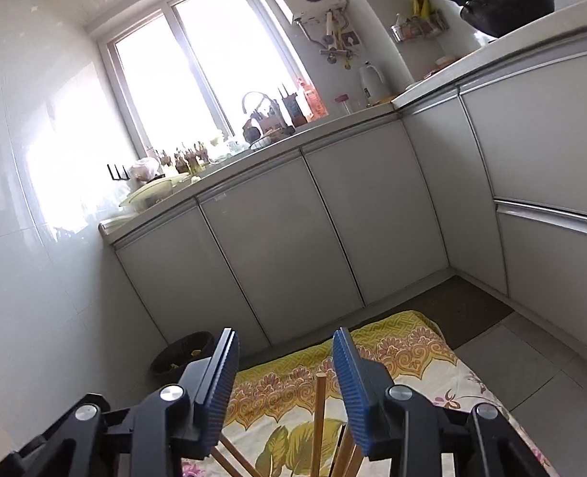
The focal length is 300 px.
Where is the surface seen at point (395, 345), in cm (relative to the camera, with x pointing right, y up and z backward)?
(18.8, -19.1, -49.4)

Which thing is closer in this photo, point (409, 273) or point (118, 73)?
point (409, 273)

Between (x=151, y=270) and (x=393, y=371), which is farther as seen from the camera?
(x=151, y=270)

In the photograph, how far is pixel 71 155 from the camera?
36.95 inches

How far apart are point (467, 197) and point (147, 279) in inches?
46.64

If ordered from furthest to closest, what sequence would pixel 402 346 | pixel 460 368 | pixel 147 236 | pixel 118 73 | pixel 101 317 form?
1. pixel 118 73
2. pixel 147 236
3. pixel 101 317
4. pixel 402 346
5. pixel 460 368

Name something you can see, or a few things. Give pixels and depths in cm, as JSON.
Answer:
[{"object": "cabinets", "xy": [293, 234], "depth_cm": 106.7}, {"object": "cloth", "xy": [412, 350], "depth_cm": 45.9}]

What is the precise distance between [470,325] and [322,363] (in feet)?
2.109

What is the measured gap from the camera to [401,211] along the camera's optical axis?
107.8 centimetres

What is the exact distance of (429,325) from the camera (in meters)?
0.521

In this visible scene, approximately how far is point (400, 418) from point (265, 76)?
1.834m

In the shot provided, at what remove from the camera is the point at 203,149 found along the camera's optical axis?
1.582 metres

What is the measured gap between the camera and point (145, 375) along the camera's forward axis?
861 millimetres

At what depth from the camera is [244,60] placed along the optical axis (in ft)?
5.109

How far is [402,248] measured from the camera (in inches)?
43.65

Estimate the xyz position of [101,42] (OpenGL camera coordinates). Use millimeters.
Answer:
(-1341, 1448, -1428)

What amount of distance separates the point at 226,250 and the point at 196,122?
0.986 meters

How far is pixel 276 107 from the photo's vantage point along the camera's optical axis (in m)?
1.488
